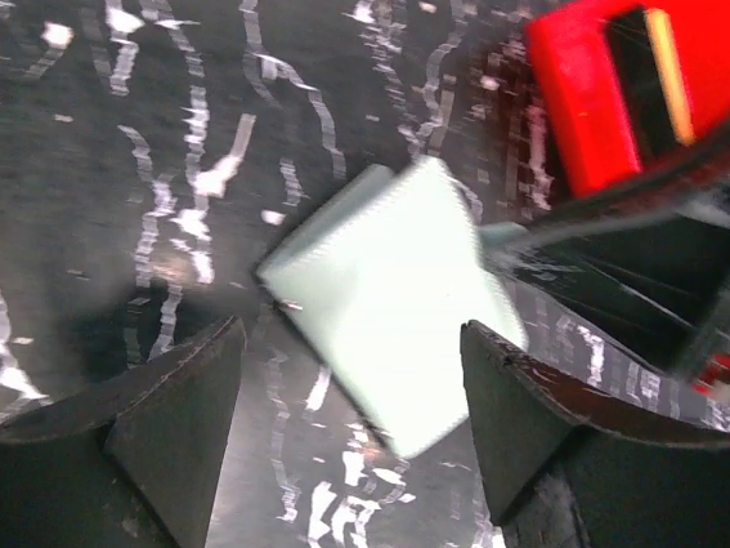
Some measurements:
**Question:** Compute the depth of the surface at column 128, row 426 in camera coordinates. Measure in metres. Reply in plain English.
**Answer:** Around 0.075 meters.

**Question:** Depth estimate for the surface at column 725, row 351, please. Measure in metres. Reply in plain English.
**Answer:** Roughly 0.157 meters from the viewpoint.

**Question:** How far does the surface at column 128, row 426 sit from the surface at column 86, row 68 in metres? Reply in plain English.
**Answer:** About 0.134 meters.

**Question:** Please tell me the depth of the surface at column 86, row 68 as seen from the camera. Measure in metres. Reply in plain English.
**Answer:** 0.159 meters from the camera.

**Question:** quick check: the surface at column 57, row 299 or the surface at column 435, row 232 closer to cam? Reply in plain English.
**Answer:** That's the surface at column 57, row 299.

